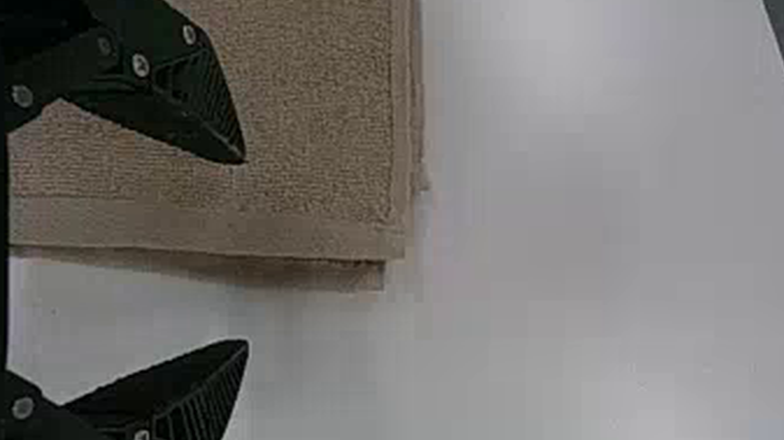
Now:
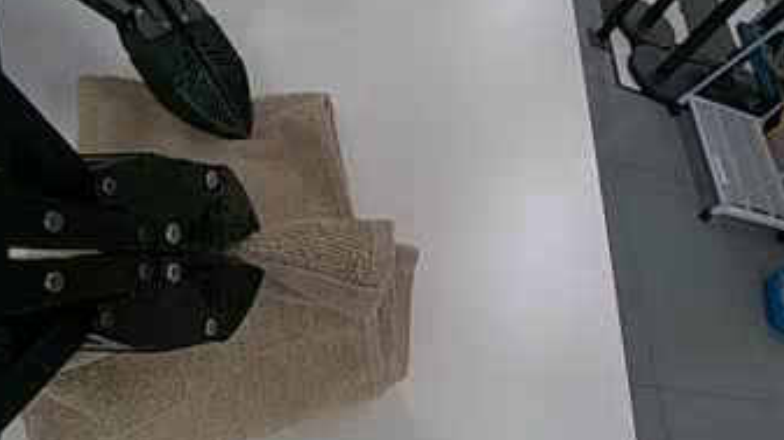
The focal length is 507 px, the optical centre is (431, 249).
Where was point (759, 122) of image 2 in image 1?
out of view
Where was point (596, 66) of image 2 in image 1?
out of view
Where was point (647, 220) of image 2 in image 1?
out of view
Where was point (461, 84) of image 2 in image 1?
out of view
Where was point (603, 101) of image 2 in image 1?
out of view
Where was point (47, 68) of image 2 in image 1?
out of view
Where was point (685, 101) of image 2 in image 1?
out of view
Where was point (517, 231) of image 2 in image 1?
out of view
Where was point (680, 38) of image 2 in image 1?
out of view
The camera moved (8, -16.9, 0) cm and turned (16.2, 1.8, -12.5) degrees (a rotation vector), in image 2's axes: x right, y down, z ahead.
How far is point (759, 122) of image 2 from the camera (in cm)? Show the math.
In image 1: out of view, so can't triangulate
Estimated depth ≈ 213.5 cm
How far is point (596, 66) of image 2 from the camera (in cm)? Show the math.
In image 1: out of view, so can't triangulate
Estimated depth ≈ 205.6 cm
